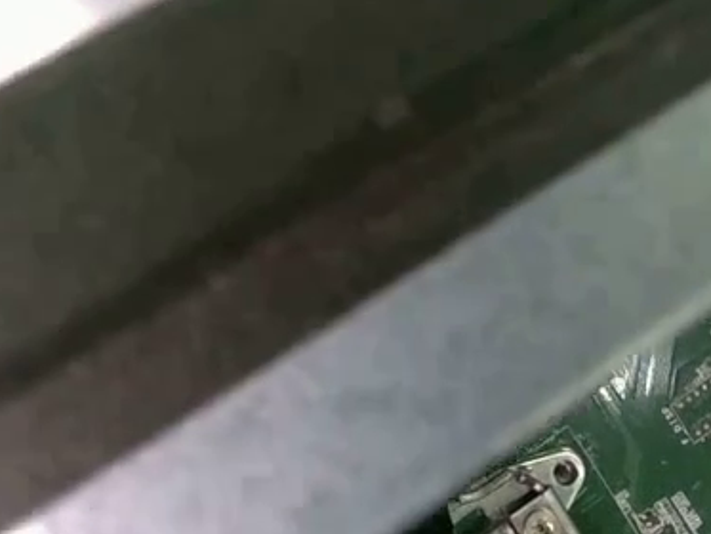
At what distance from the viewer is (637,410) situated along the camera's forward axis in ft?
0.595

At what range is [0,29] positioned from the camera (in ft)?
0.650

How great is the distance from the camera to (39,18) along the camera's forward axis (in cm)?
19.9

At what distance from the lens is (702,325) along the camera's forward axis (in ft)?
0.607

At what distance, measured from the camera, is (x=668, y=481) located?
0.181 metres

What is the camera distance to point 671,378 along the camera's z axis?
18.3 centimetres

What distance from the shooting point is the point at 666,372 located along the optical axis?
183mm

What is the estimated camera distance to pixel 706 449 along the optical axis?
182 millimetres
